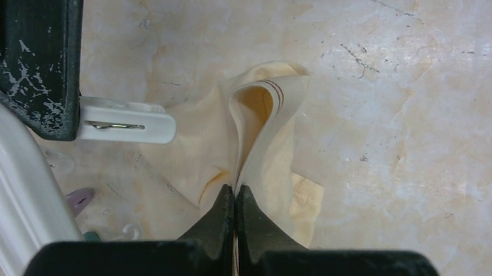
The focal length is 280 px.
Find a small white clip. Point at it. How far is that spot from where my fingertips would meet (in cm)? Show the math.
Where the fingertips would meet: pixel (237, 193), depth: about 14.9 cm
Small white clip: pixel (115, 121), depth: about 12.1 cm
Forward = object depth - fingertip depth = 12.1 - 14.9 = -2.8 cm
Right of the fingertips: about -5.2 cm
Down from the fingertips: about -3.5 cm
Distance = sqrt(forward^2 + right^2 + down^2) = sqrt((-2.8)^2 + (-5.2)^2 + (-3.5)^2) = 6.9 cm
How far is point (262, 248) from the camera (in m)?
0.07
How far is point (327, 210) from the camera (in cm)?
19.9
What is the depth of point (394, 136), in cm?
18.7
